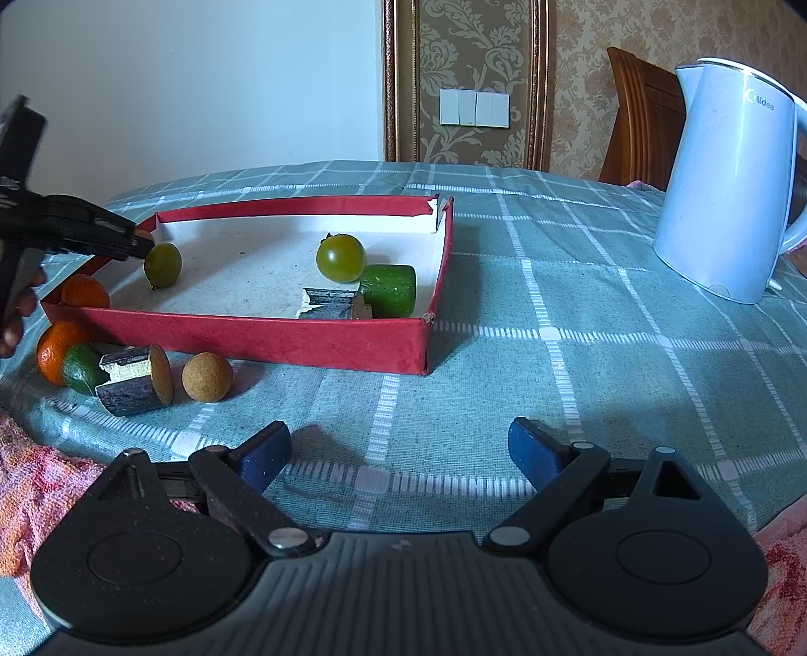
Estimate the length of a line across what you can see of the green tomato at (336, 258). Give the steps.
Physical size ≈ 3.5 cm
Opposite edges: (316, 258), (366, 258)
Apparent size = 366 - 316 = 50 px
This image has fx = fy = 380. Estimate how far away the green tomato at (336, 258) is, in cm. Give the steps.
Depth = focal length × physical size / apparent size = 380 × 3.5 / 50 = 26.6 cm
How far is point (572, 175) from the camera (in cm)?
94.7
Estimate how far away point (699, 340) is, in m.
0.212
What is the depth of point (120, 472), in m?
0.069
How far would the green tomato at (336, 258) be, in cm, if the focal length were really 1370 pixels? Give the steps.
Depth = focal length × physical size / apparent size = 1370 × 3.5 / 50 = 95.9 cm
